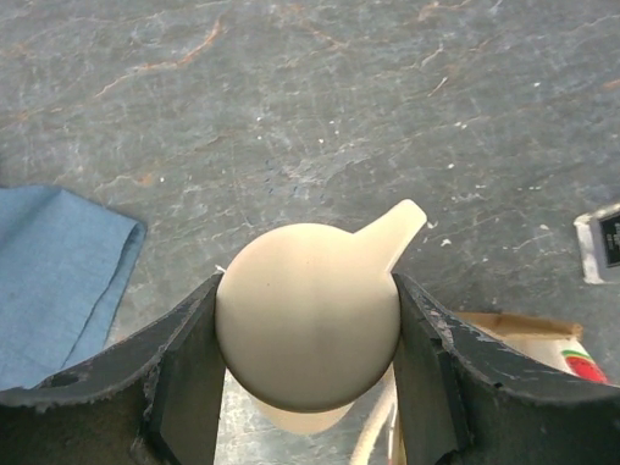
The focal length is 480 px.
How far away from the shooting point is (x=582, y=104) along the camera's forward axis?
551mm

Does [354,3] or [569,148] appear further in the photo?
[354,3]

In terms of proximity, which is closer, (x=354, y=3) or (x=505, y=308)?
(x=505, y=308)

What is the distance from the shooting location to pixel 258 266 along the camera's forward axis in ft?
0.428

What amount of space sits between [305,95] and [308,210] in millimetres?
142

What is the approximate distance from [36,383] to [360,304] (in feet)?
1.649

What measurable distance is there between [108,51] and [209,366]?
587 mm

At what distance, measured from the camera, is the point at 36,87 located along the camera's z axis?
1.921ft

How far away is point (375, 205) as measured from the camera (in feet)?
1.757

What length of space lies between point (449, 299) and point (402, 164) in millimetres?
161

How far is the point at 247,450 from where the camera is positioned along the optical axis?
0.485 m

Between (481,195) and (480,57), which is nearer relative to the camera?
(481,195)

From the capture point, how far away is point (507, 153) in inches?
21.34

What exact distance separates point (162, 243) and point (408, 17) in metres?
0.405

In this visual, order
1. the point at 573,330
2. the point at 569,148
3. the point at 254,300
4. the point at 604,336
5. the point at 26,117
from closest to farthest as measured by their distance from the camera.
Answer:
1. the point at 254,300
2. the point at 573,330
3. the point at 604,336
4. the point at 569,148
5. the point at 26,117

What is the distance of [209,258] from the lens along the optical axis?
531 mm

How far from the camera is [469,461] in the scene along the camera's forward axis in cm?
7.4

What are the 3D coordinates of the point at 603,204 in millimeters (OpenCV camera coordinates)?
(329, -31, 524)

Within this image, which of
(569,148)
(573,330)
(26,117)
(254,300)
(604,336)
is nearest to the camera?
(254,300)

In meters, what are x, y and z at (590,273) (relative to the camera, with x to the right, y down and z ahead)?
(0.299, 0.044, 0.501)

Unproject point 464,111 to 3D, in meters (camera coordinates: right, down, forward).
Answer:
(0.182, -0.143, 0.555)

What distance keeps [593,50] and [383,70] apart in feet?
0.846

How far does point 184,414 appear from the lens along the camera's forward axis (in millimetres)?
97
